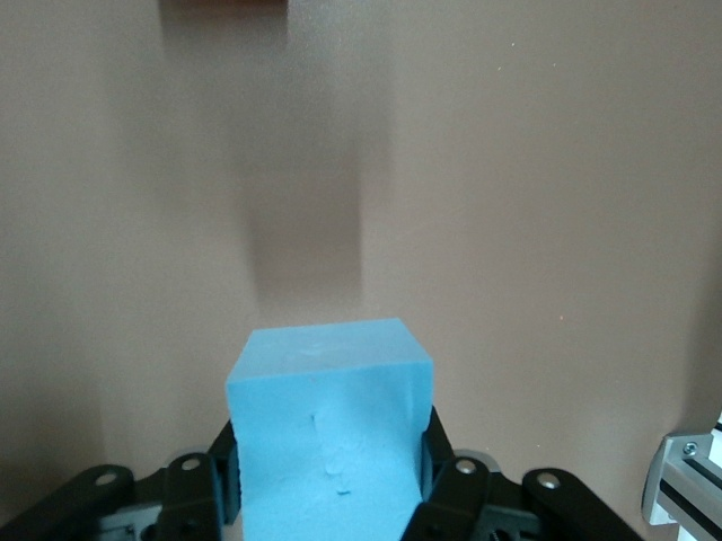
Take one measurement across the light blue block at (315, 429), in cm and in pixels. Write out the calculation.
Actual size ≈ 5.6 cm
Endpoints: (235, 429), (423, 429)
Size in pixels = 423 - 235 = 188 px
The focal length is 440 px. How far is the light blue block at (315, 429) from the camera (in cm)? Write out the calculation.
Depth = focal length × actual size / size in pixels = 440 × 5.6 / 188 = 13.1 cm
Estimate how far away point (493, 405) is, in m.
0.308
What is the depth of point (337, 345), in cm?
15.3
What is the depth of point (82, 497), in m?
0.099
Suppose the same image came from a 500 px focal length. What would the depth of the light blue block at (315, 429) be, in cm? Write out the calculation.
Depth = focal length × actual size / size in pixels = 500 × 5.6 / 188 = 14.9 cm
